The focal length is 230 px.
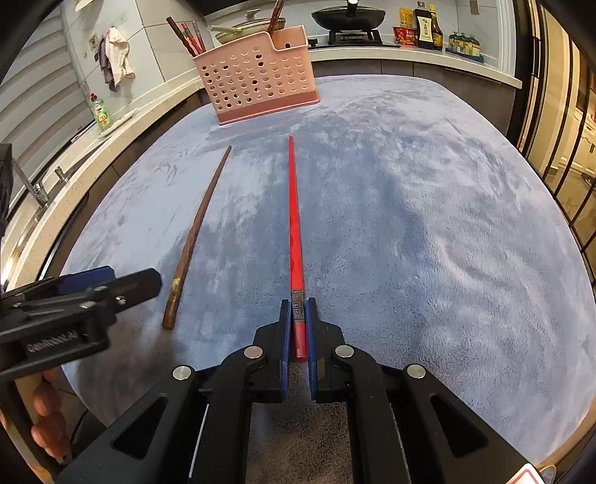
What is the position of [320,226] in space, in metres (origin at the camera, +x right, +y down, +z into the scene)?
(0.015, -0.016, 0.159)

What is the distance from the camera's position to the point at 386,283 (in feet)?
0.406

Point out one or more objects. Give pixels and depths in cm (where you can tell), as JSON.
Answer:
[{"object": "dish soap bottle", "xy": [100, 111]}, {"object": "red chopstick", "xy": [294, 216], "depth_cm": 16.4}, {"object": "sink tap", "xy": [33, 185]}]

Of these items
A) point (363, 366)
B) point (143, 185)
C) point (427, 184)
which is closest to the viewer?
point (363, 366)

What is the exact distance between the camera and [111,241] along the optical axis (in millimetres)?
221

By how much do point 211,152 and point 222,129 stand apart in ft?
0.278

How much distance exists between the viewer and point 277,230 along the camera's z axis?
16.7cm

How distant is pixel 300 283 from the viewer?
0.132 m

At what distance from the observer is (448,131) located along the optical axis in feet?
0.690

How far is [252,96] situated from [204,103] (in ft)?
1.986

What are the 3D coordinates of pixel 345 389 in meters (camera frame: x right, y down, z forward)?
(0.014, 0.044, 0.062)

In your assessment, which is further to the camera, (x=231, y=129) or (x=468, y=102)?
(x=468, y=102)

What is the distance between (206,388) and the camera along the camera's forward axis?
61 millimetres

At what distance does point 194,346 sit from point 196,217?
11.5 centimetres

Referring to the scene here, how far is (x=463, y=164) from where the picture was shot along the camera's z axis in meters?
0.171

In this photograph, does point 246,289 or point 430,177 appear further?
point 430,177

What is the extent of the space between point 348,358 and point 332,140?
223mm

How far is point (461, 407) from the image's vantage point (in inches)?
1.69
